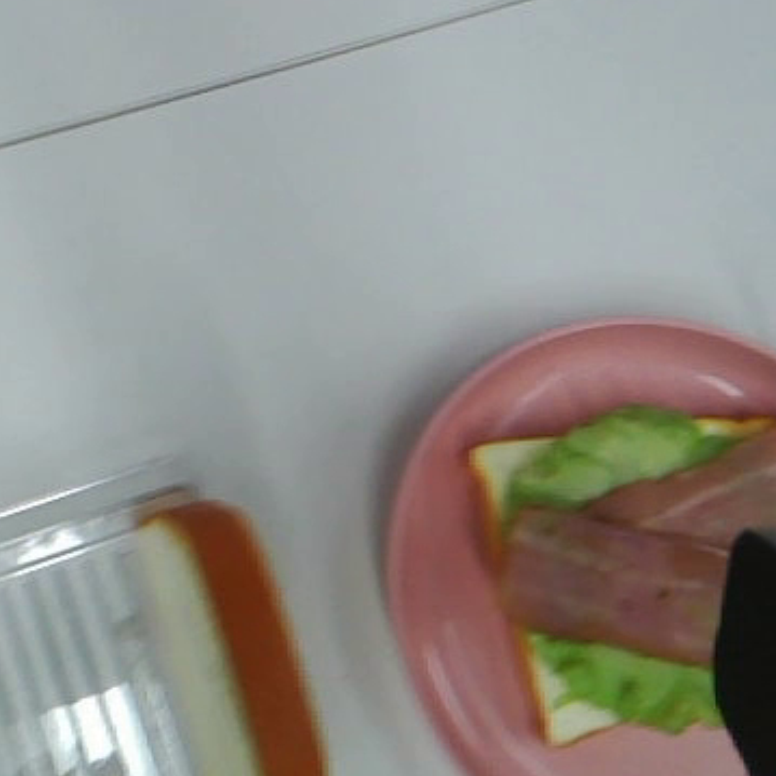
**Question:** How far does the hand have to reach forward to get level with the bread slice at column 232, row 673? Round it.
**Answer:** 5 inches

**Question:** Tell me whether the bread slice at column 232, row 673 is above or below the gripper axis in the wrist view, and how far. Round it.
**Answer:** 4 inches down

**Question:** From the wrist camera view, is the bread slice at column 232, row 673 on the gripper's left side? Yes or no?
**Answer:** Yes

